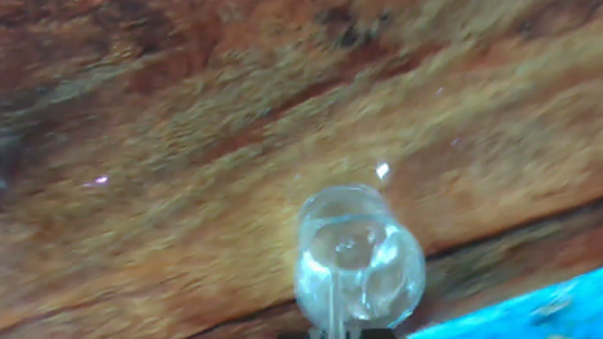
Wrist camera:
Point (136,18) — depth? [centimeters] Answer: Approximately 50.8 cm
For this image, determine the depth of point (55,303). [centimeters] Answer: Approximately 55.6 cm
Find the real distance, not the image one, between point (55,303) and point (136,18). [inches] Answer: Approximately 9.3 in
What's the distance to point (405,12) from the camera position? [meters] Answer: Approximately 0.515 m
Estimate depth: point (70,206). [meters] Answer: Approximately 0.538 m
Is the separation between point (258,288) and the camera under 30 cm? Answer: No
